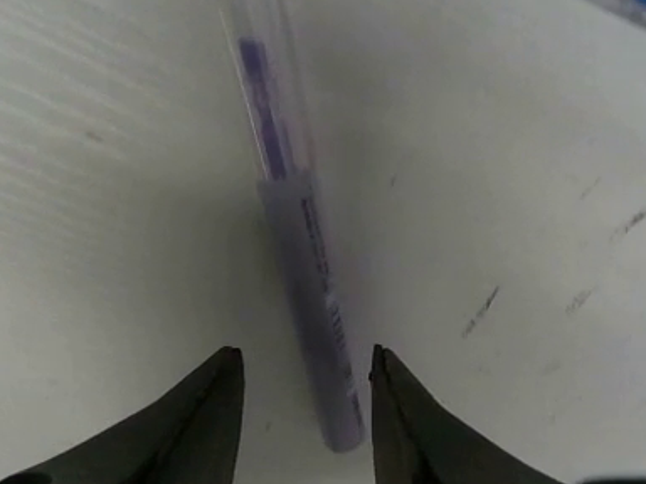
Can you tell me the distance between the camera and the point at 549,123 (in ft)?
0.460

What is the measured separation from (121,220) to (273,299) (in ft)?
0.125

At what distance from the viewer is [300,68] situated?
0.131 metres

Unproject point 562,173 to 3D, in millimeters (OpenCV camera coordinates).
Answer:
(53, -15, 146)

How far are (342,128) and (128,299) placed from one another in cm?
6.2

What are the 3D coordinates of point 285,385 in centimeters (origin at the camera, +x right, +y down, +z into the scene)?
(-1.0, 3.7, 16.6)

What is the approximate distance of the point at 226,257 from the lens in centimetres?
14.8

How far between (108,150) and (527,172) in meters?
0.089

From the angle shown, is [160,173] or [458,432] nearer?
[458,432]

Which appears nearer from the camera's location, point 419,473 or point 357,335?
point 419,473

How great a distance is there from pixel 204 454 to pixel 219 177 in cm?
5.9

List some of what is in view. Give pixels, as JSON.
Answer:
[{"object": "clear purple pen", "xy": [300, 232]}]

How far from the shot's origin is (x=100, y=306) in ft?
0.497

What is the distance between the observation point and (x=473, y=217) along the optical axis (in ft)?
0.488

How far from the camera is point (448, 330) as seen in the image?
0.532ft

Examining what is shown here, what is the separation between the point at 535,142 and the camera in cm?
14.2

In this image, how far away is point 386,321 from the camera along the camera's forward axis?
160mm

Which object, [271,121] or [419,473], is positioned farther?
[271,121]
